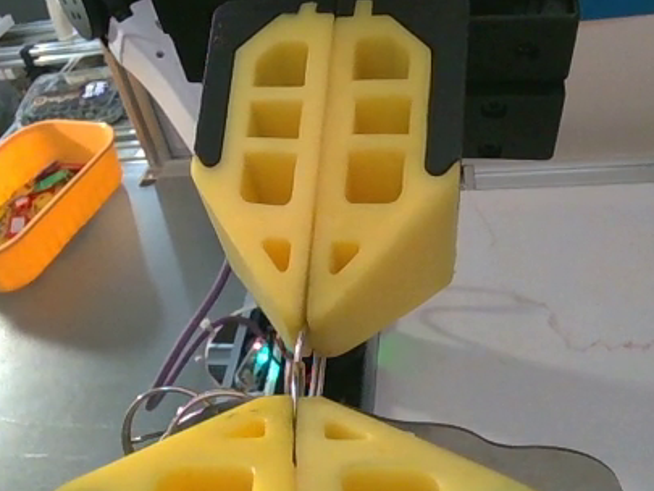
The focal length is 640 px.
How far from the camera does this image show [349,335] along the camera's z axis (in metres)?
0.115

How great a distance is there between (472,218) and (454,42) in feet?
1.752

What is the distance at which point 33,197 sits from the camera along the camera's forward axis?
2.479 ft

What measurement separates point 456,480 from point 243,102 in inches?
3.08

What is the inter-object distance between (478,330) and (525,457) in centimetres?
11.4

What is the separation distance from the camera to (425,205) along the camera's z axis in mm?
109

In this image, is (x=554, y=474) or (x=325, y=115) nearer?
(x=325, y=115)

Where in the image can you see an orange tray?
(20, 210)

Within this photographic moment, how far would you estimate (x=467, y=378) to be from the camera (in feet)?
1.666

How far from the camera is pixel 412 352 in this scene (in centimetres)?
53.3

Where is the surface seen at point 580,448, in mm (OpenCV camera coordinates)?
(174, 139, 455)

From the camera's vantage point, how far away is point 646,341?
1.669 feet

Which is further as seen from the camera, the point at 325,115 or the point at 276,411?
the point at 325,115

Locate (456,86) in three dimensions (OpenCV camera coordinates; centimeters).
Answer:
(2.3, -2.9, 11.5)

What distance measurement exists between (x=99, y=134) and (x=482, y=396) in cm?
52.9

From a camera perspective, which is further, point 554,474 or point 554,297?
point 554,297

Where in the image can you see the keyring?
[296, 373]

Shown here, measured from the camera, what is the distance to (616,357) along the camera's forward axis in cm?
50.3

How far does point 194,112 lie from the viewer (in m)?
0.434
